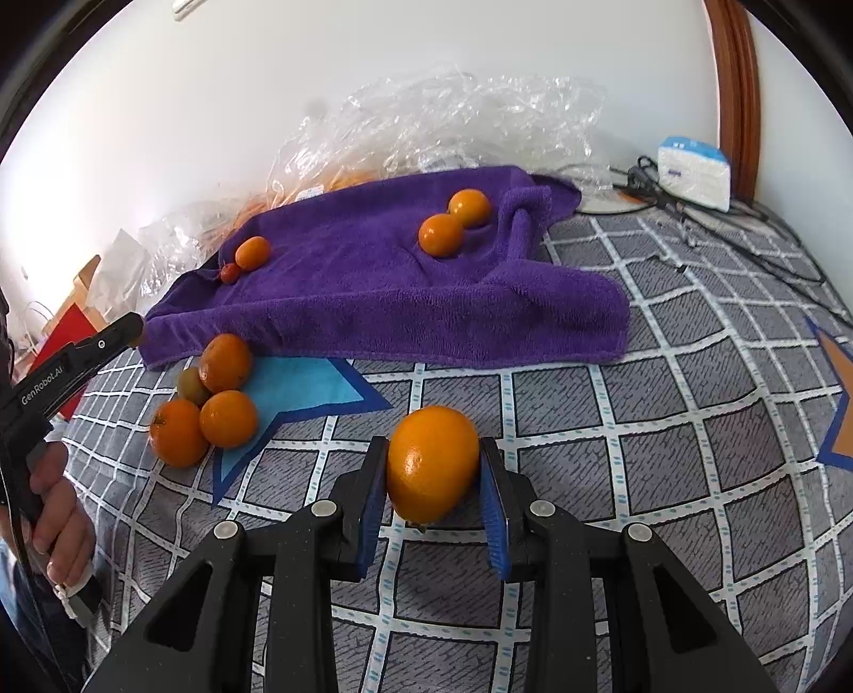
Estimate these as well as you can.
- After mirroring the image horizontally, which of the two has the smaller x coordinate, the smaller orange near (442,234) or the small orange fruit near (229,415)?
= the smaller orange
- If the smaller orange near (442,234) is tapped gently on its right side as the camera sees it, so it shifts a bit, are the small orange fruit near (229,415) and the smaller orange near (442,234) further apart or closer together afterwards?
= closer together
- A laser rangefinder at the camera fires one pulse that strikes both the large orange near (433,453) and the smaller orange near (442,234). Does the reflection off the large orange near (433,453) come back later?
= no
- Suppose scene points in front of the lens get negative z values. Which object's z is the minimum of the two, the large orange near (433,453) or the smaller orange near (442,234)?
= the smaller orange
